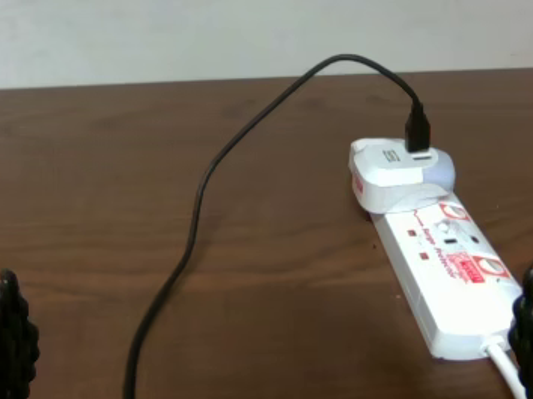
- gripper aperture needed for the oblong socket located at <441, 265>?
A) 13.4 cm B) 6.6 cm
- B) 6.6 cm
